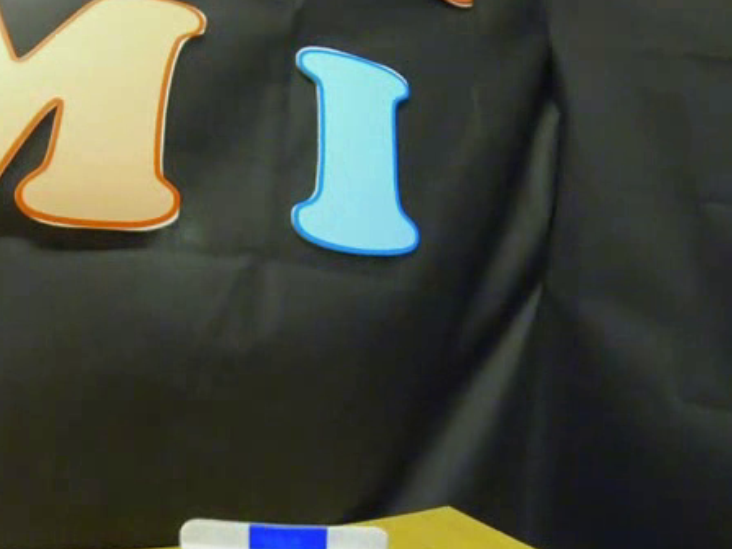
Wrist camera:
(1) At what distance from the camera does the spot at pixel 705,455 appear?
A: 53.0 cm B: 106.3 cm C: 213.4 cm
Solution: A
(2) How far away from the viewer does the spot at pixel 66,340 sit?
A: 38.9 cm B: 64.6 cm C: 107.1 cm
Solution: A
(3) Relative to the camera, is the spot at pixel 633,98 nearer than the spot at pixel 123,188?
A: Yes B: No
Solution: B
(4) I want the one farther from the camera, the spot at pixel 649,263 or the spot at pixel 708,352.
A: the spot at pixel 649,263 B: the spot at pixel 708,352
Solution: A
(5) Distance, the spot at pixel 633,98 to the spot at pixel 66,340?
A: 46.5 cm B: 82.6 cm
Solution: B
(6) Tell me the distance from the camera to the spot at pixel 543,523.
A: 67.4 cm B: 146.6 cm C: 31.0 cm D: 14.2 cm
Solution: A
